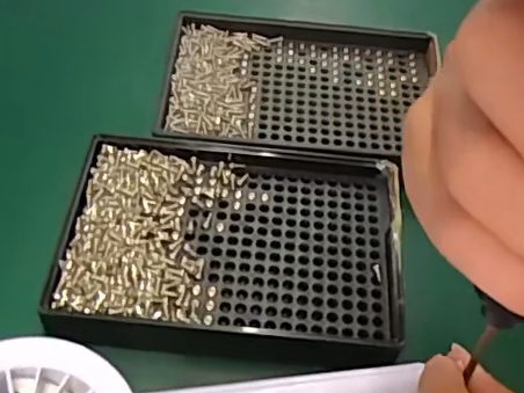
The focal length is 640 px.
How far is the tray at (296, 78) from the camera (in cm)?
32.7
